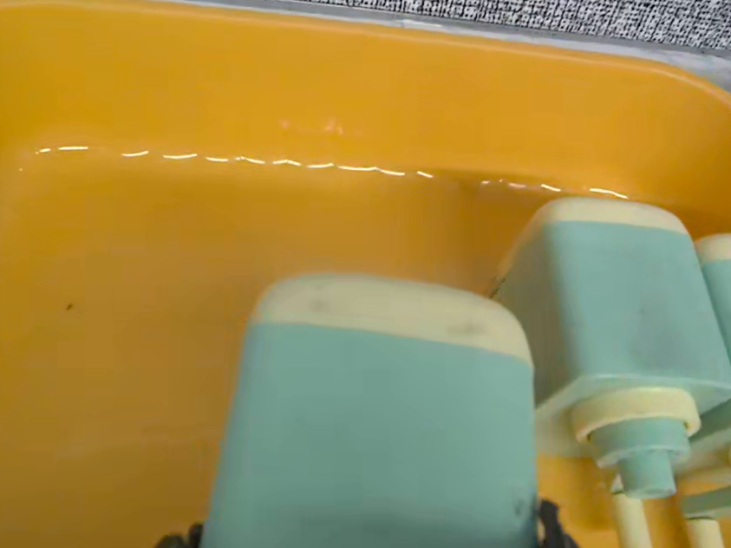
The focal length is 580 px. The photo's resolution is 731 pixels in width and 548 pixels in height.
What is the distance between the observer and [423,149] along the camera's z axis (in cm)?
28.0

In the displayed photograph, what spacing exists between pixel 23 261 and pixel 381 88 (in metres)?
0.16

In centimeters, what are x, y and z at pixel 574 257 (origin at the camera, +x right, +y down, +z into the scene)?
(6.4, -0.5, 18.1)

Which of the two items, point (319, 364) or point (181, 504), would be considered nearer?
point (319, 364)

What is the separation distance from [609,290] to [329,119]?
14.4cm

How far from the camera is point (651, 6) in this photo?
1.325 ft

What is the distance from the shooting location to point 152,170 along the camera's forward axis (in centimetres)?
26.2

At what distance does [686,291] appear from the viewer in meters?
0.18

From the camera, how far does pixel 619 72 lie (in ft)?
0.83

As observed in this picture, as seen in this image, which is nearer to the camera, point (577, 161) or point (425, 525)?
point (425, 525)

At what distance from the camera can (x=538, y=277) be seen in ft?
0.62

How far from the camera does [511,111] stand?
266 mm

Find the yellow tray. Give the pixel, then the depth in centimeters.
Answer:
(133, 61), 23.6 centimeters

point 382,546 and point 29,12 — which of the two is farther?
point 29,12

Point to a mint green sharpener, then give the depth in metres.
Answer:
[376, 422], 0.087 metres

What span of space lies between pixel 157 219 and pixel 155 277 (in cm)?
2.7

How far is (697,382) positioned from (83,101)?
0.823 ft

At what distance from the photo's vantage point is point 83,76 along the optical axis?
0.781ft

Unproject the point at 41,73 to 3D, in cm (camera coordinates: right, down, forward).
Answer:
(-13.4, -7.8, 23.3)
